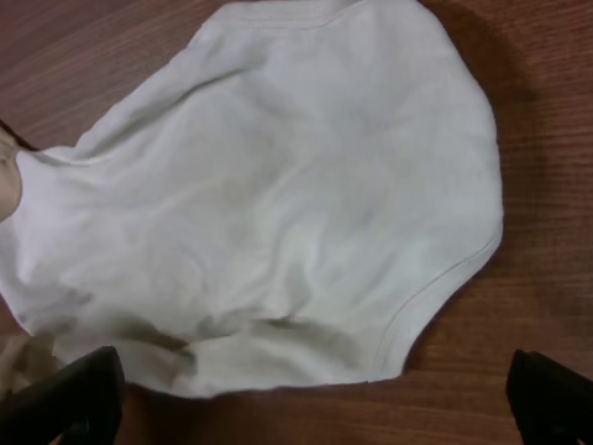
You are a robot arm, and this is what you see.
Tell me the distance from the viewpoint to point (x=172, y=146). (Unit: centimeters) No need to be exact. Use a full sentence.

The z-distance from the camera to point (x=172, y=146) is 23 centimeters.

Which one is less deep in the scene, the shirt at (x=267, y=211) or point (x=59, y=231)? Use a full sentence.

Comparing the shirt at (x=267, y=211) and point (x=59, y=231), the smaller distance from the camera belongs to the shirt at (x=267, y=211).

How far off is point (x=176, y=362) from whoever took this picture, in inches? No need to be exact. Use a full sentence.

The depth of point (x=176, y=362) is 10 inches.

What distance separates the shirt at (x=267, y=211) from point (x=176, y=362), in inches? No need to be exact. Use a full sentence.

Measured in 3D, the distance from the shirt at (x=267, y=211) to point (x=176, y=362) is 4 inches.

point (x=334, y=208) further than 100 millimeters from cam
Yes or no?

Yes

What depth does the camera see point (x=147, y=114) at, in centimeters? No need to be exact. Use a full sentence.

The distance from the camera to point (x=147, y=114) is 24 centimeters.

